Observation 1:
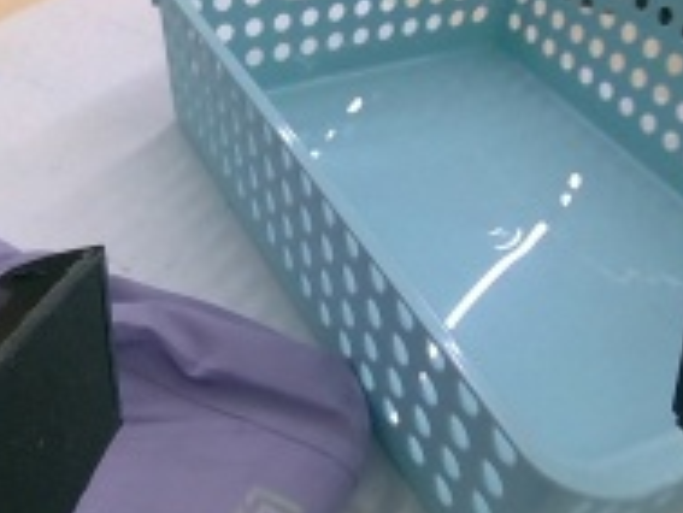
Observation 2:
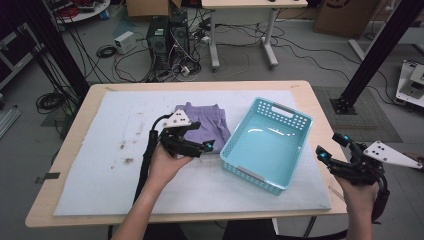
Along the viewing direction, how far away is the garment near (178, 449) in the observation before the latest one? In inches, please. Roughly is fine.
The garment near (178, 449) in the observation before the latest one appears at a camera distance of 9 inches.

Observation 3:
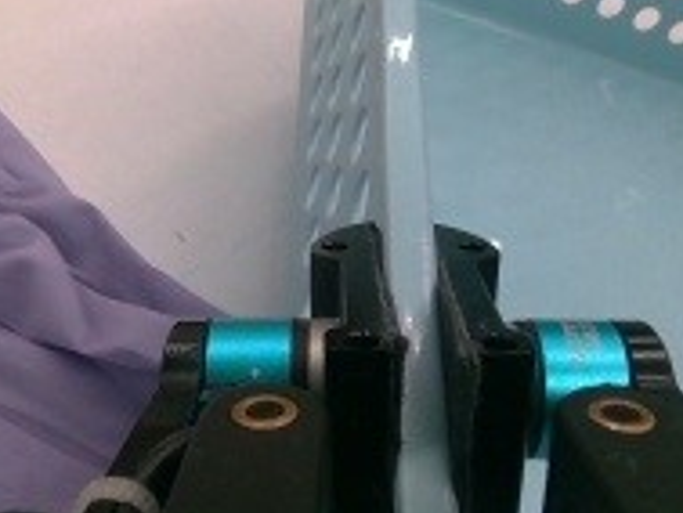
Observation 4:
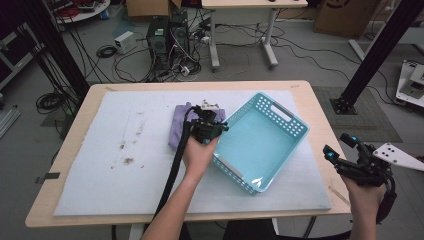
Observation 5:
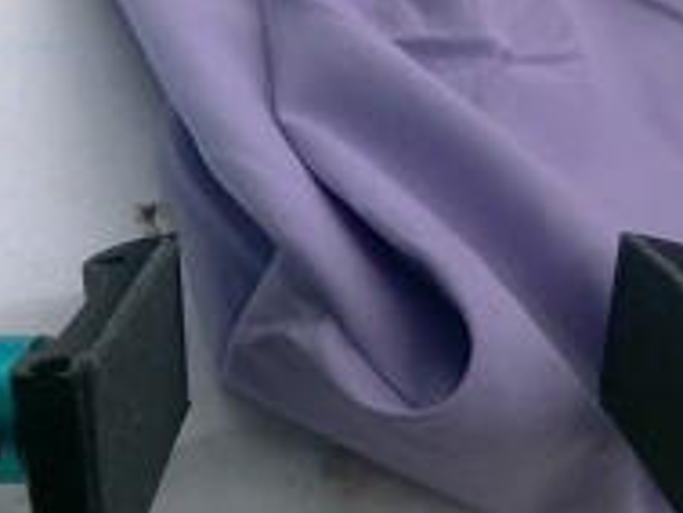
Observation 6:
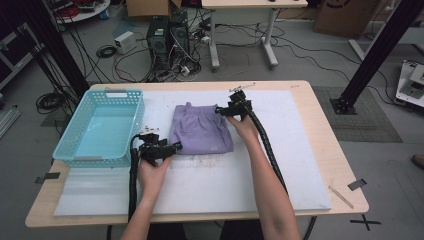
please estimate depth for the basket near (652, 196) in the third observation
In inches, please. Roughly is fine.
The image puts the basket near (652, 196) in the third observation at a depth of 11 inches.

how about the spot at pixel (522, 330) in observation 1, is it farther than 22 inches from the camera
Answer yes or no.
no

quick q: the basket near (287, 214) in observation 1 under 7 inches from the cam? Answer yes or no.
no

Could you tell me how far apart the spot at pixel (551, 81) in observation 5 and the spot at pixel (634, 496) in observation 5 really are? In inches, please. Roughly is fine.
From the spot at pixel (551, 81) in observation 5 to the spot at pixel (634, 496) in observation 5 it is 3 inches.

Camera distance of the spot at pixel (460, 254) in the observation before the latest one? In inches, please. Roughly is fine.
Looking through the camera, the spot at pixel (460, 254) in the observation before the latest one is about 4 inches away.

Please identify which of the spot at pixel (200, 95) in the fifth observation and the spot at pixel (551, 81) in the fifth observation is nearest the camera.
For the spot at pixel (200, 95) in the fifth observation versus the spot at pixel (551, 81) in the fifth observation, closer to the camera is the spot at pixel (200, 95) in the fifth observation.

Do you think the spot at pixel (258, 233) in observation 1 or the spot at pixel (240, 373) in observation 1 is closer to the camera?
Of the spot at pixel (258, 233) in observation 1 and the spot at pixel (240, 373) in observation 1, nearest the camera position is the spot at pixel (240, 373) in observation 1.

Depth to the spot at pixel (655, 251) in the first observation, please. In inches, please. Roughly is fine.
Looking through the camera, the spot at pixel (655, 251) in the first observation is about 14 inches away.

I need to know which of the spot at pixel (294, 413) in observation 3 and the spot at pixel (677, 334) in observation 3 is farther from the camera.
Of the pair the spot at pixel (294, 413) in observation 3 and the spot at pixel (677, 334) in observation 3, the one farther out is the spot at pixel (677, 334) in observation 3.

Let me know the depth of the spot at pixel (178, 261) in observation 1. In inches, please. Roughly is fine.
The estimated depth of the spot at pixel (178, 261) in observation 1 from the camera is 12 inches.

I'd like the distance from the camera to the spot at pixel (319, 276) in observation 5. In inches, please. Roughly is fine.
By my estimate, the spot at pixel (319, 276) in observation 5 is 4 inches from the camera.

